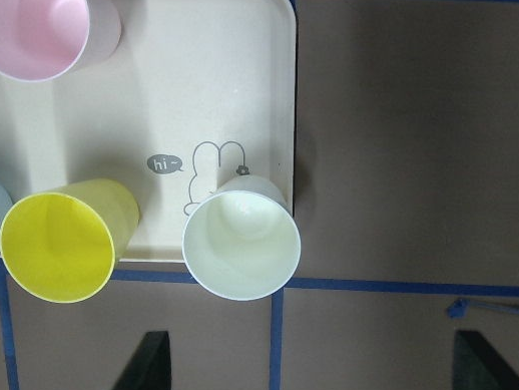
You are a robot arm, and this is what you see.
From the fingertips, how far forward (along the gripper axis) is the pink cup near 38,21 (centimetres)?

18

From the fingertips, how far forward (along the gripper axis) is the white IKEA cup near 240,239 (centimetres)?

23

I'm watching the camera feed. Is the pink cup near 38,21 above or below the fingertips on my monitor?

above

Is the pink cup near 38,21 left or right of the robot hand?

left

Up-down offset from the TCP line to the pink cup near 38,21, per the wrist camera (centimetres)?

14 up

